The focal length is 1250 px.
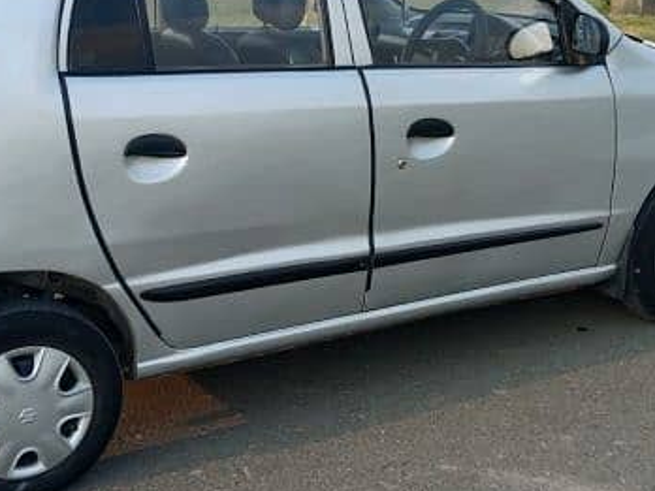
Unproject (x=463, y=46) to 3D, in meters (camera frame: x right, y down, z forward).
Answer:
(0.49, -0.72, 4.48)

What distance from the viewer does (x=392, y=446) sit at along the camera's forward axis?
4.10 meters

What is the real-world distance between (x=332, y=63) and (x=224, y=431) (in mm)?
1281

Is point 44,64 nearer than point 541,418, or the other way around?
point 44,64

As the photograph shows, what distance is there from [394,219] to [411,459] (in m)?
0.80

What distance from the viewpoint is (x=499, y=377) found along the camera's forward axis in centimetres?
465

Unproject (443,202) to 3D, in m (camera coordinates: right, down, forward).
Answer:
(0.40, -0.15, 4.34)

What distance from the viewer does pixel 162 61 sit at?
3819 millimetres

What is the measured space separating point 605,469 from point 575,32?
163cm

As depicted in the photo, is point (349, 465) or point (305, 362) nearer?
point (349, 465)

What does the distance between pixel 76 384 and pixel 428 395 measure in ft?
4.37

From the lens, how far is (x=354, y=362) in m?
4.80

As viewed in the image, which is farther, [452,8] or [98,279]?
[452,8]

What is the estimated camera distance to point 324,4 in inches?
163

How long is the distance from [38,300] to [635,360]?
90.8 inches

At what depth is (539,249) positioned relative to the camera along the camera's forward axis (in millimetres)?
4669

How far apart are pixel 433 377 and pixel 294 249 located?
0.90 m

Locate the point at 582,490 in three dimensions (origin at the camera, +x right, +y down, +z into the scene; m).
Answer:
(0.76, 0.73, 3.80)

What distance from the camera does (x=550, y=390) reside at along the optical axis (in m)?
4.53

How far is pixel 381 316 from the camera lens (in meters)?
4.38

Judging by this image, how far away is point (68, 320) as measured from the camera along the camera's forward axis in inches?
146
